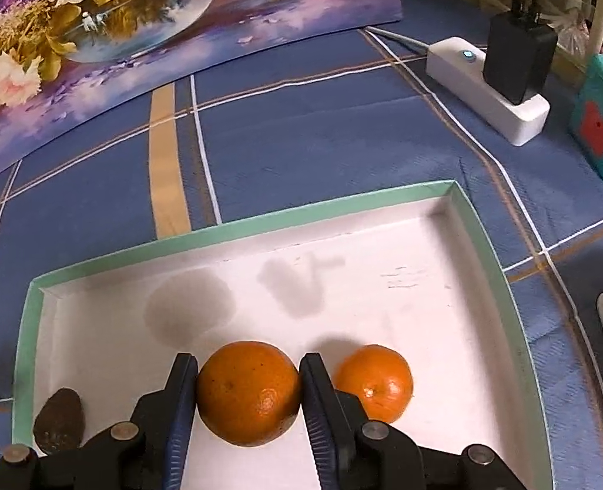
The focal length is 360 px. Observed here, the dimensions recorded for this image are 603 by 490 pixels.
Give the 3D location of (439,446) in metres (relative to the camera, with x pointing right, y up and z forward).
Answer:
(0.074, -0.099, 0.153)

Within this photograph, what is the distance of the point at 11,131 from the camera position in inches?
11.94

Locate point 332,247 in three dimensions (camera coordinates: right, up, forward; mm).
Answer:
(19, -1, 216)

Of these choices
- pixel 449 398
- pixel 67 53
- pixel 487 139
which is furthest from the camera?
pixel 67 53

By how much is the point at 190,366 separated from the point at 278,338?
0.304ft

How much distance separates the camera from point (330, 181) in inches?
9.38

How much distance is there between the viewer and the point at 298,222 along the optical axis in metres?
0.206

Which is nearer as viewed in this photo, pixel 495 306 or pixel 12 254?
pixel 495 306

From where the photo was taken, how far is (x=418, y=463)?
0.207 feet

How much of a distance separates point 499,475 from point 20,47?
1.504 ft

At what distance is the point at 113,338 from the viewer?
0.201 metres

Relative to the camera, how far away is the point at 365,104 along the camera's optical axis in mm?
277

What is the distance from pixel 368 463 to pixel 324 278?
0.142 metres

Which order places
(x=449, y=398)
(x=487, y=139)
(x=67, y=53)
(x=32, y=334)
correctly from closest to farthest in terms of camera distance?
(x=449, y=398) → (x=32, y=334) → (x=487, y=139) → (x=67, y=53)

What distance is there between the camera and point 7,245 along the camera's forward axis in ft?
0.847

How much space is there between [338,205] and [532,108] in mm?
187

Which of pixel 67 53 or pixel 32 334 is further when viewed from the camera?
pixel 67 53

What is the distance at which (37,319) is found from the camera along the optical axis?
196mm

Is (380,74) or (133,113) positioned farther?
(133,113)

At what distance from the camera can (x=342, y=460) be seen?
67mm

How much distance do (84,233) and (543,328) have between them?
1.072ft

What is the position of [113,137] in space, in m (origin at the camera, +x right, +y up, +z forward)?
(-0.178, 0.108, 0.305)

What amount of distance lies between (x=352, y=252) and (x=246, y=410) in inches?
5.35
